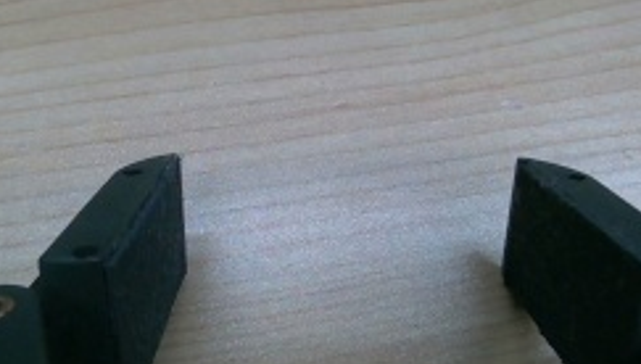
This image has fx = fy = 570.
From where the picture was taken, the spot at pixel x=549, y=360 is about 10.1 cm away.
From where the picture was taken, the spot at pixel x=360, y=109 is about 12.5 cm away.
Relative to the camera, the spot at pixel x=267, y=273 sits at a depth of 10.6 cm.
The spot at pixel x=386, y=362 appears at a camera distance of 10.0 cm.
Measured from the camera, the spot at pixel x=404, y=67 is 13.2 cm away.
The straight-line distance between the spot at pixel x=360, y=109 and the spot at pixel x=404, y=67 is 1.6 cm.
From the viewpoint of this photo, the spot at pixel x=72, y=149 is 11.6 cm away.
